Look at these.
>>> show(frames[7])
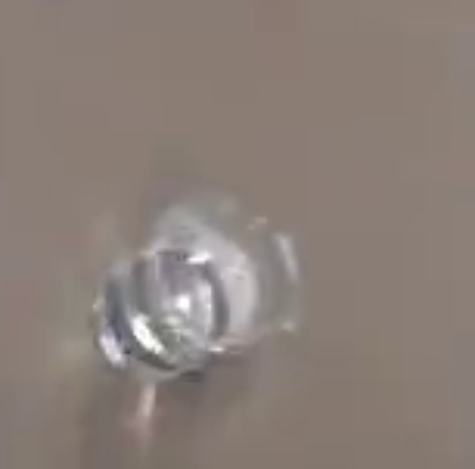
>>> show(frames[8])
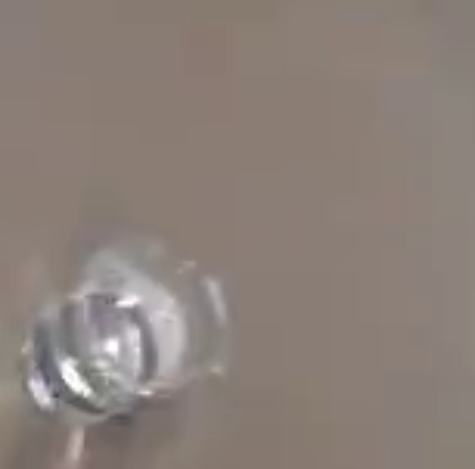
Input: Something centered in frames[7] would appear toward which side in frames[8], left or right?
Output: left
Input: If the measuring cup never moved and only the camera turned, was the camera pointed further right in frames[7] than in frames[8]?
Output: no
